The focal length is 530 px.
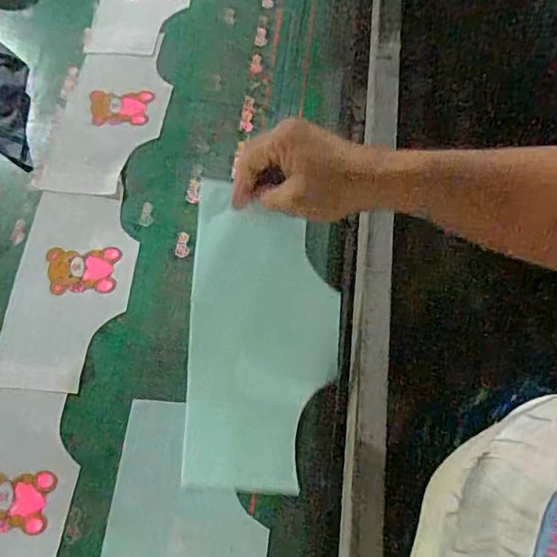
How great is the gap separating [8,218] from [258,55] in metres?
0.400

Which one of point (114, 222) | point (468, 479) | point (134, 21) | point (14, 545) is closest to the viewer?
point (468, 479)

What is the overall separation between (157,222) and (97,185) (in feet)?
0.326

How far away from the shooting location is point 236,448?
0.519m

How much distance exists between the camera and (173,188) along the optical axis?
26.25 inches

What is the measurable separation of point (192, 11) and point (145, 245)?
40.4 cm

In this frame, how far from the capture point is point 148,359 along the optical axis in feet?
1.832

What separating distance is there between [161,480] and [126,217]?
1.036 feet

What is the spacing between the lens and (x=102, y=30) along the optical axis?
2.614 feet

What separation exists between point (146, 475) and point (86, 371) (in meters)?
0.132

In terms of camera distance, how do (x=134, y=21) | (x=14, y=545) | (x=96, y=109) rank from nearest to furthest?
(x=14, y=545)
(x=96, y=109)
(x=134, y=21)

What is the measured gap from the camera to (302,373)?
1.807 feet

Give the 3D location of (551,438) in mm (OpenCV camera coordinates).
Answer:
(167, 99, 329)

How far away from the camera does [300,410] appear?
53.8 centimetres

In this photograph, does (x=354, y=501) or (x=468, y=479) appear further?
(x=354, y=501)

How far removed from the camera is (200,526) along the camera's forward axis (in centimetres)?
48.6

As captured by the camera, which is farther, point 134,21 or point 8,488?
point 134,21

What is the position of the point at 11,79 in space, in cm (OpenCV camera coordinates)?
(-36.9, -27.1, 74.6)

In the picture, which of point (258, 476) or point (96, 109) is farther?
point (96, 109)

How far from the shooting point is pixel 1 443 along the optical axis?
1.703 ft

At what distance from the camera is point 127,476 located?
497mm

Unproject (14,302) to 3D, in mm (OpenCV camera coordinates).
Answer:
(-306, 29, 601)

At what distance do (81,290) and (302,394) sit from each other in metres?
0.278
